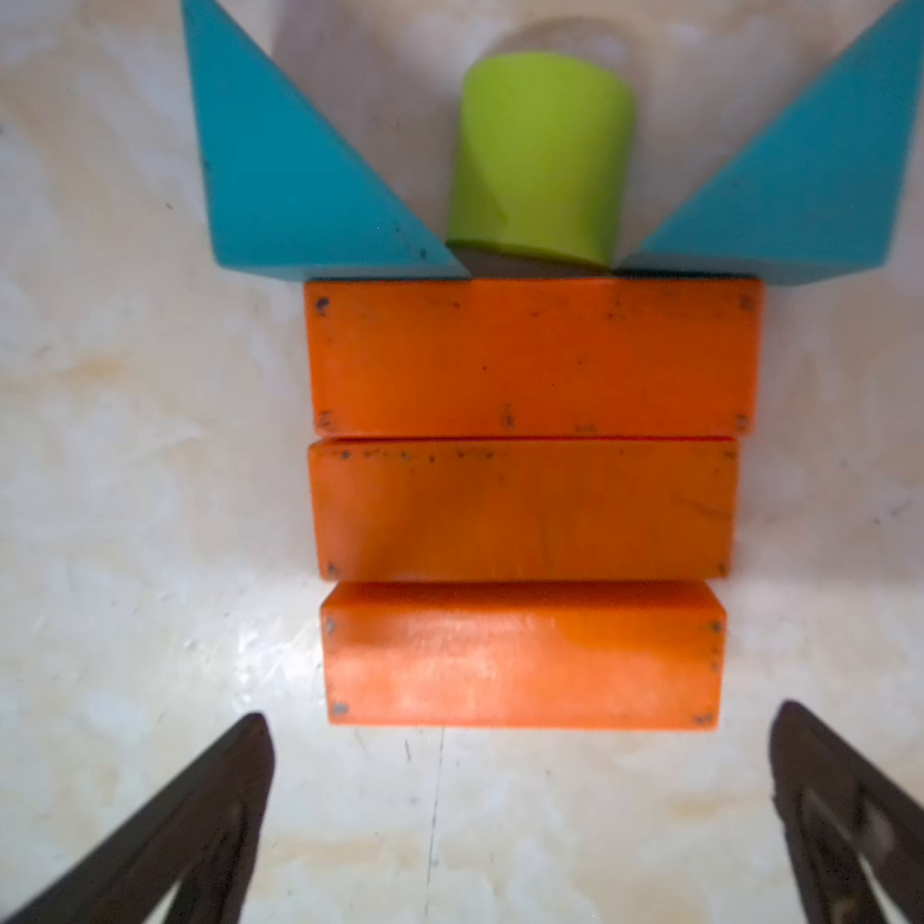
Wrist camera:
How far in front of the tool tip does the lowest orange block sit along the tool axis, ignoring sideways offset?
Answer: 20 mm.
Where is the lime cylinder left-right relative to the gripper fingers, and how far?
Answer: Right: 5 mm.
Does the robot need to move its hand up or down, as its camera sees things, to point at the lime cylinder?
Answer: Up.
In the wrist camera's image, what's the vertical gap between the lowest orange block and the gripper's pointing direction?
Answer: Up: 3 mm.
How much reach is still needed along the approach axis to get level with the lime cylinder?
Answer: 44 mm.
